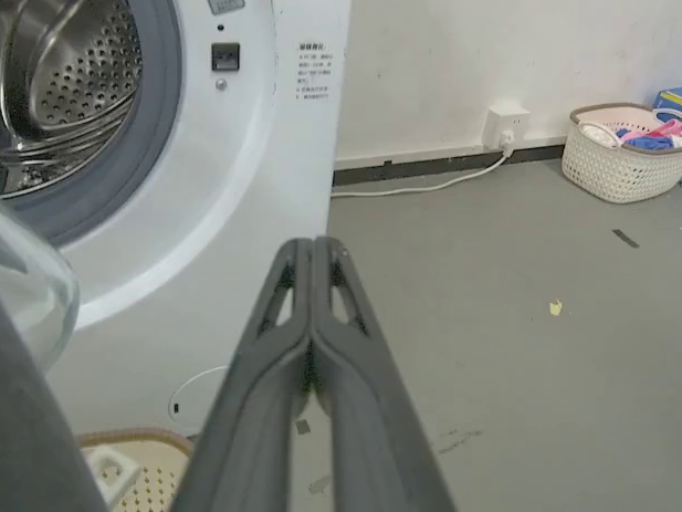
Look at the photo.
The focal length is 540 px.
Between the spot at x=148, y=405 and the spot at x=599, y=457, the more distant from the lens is the spot at x=599, y=457.
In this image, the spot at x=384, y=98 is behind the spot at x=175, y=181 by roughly 65 cm.
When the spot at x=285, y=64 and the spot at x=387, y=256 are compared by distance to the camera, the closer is the spot at x=285, y=64.
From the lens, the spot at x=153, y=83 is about 40 cm away.
